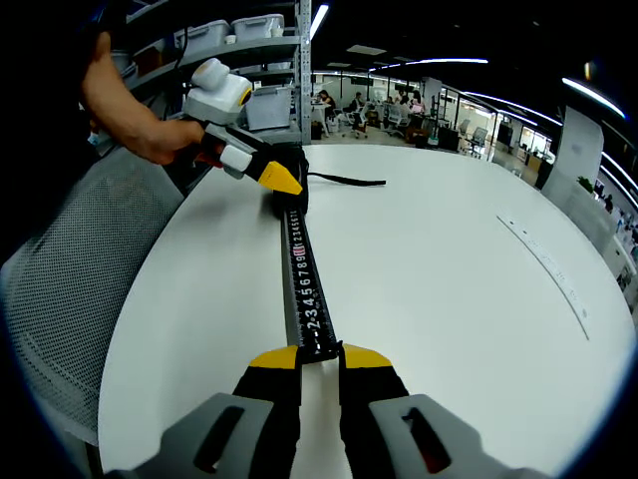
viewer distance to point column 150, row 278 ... 7.2 in
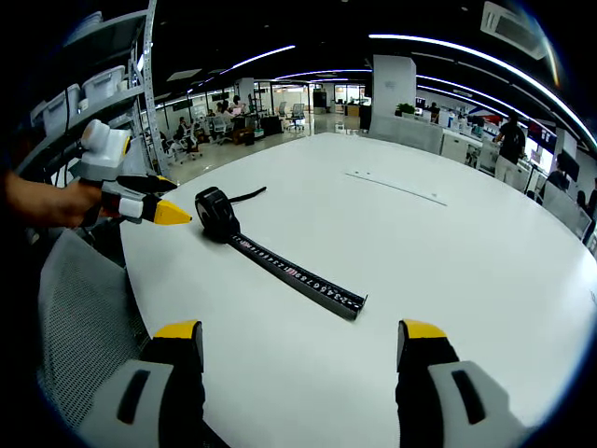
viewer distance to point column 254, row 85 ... 188.1 in
